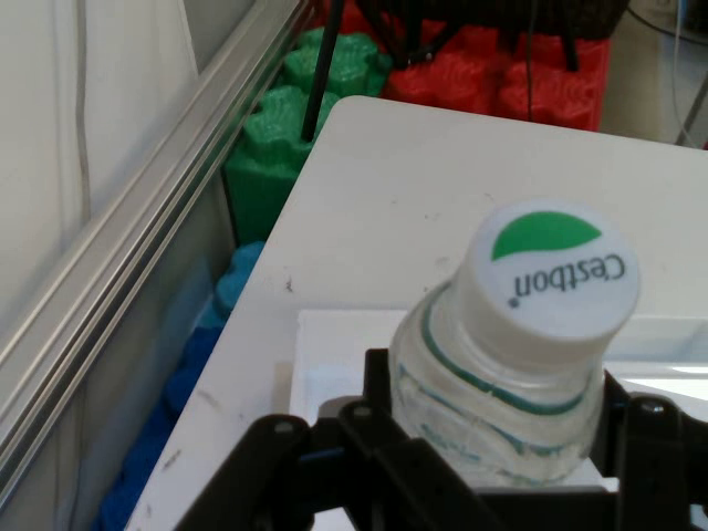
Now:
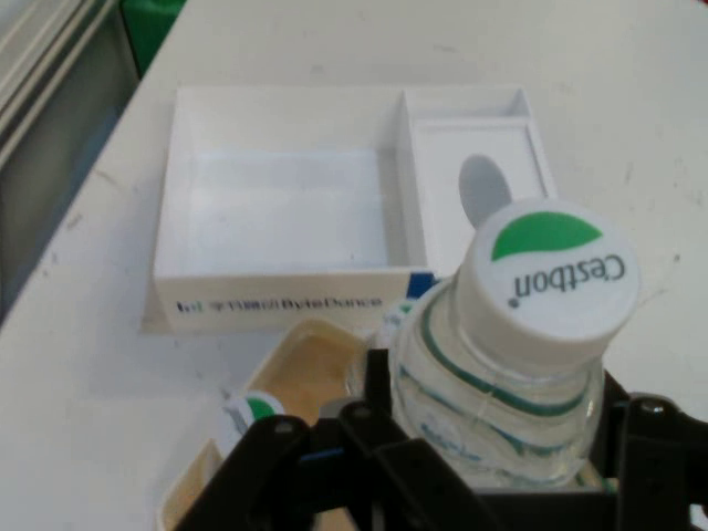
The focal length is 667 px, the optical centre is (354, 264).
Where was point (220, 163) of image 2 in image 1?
[337, 383]
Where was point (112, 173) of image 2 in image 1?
[216, 394]
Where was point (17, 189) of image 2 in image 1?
[103, 362]
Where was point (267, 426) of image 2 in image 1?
on the gripper
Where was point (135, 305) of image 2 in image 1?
out of view
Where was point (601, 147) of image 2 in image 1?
out of view
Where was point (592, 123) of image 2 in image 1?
out of view
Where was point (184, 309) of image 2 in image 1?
out of view
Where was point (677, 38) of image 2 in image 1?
out of view
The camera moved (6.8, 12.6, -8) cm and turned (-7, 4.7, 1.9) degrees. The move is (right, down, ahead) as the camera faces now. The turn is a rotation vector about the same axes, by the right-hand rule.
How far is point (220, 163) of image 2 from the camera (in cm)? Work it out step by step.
In image 1: (337, 383)
Lens distortion: small
With the camera's turn undone = (337, 383) rotated by (7, -4.7, -1.9) degrees = (285, 302)
Disparity in y = 302 − 163 = 139 px
Pixels from centre = 302 − 264 = 38 px
Depth = (focal length × move down − pixels from centre × move ahead) / disparity = (667 × 12.6 − 38 × (-8)) / 139 = (8404.2 − (-304)) / 139 = 8708.2 / 139 = 62.6 cm
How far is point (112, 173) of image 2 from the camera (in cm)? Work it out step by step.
In image 1: (216, 394)
Lens distortion: small
With the camera's turn undone = (216, 394) rotated by (7, -4.7, -1.9) degrees = (164, 318)
Disparity in y = 318 − 173 = 145 px
Pixels from centre = 318 − 264 = 54 px
Depth = (focal length × move down − pixels from centre × move ahead) / disparity = (667 × 12.6 − 54 × (-8)) / 145 = (8404.2 − (-432)) / 145 = 8836.2 / 145 = 60.9 cm
